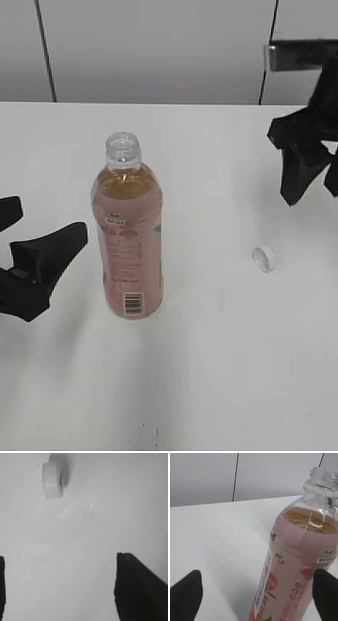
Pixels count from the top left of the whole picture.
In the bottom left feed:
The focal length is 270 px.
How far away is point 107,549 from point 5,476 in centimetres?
11.3

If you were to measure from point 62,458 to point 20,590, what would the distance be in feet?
0.468

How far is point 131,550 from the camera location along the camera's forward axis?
251mm

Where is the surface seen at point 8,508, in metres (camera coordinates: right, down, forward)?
(-0.069, -0.026, 0.245)

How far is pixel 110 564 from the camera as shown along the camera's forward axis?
0.260 meters

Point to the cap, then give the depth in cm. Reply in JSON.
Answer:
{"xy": [52, 481], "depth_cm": 20.3}

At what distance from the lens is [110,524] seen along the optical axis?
24.3 centimetres

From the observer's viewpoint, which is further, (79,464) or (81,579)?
(81,579)

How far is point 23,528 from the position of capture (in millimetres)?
252

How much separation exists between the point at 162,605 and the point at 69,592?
0.665 feet

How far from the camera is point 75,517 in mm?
243

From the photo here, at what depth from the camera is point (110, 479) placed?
227mm

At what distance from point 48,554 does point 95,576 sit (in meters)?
0.050

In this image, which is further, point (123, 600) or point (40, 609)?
point (40, 609)

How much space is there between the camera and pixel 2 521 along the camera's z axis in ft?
0.825

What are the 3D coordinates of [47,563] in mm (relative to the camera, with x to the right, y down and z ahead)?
(-36, 25, 266)

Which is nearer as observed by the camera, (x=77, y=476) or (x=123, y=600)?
(x=123, y=600)

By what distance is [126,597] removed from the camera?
107mm
